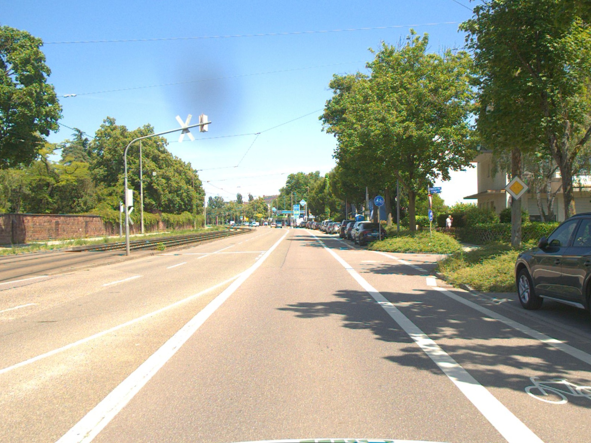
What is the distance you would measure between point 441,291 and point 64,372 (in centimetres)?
939

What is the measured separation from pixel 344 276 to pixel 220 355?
10.6 meters

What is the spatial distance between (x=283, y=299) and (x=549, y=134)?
9284mm

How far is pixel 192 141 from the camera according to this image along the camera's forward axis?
28.1 meters

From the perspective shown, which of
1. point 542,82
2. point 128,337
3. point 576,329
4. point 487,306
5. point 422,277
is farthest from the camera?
point 422,277

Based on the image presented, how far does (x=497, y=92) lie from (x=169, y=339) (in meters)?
12.0

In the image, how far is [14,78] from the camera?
3628cm

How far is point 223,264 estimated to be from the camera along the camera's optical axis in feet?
73.2

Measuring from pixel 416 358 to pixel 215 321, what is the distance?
3594mm

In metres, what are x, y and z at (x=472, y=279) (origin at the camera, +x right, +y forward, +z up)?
(4.37, 14.60, -1.37)

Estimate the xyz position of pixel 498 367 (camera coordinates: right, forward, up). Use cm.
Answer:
(216, 629, -148)

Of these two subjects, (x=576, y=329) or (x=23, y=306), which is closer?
(x=576, y=329)

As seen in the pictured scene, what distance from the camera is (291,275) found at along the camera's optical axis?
17557mm

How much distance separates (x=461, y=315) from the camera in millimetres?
10071

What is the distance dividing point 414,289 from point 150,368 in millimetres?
8940

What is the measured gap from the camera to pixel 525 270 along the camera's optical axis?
10994 mm

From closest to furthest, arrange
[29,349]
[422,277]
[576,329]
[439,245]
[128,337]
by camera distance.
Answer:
[29,349]
[128,337]
[576,329]
[422,277]
[439,245]

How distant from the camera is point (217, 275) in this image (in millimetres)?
17810

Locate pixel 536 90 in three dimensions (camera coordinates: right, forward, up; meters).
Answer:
(6.56, 16.00, 3.40)

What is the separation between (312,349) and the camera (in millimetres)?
7182

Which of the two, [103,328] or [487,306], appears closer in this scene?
[103,328]

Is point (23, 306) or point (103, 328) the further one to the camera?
point (23, 306)

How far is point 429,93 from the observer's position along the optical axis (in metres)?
34.6
